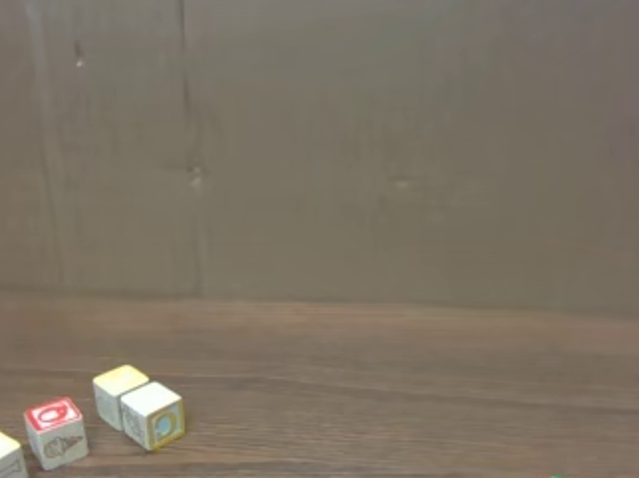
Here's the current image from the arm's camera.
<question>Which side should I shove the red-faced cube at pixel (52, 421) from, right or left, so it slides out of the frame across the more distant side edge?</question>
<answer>Left.</answer>
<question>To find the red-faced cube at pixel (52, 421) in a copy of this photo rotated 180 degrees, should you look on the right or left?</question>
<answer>Right.</answer>
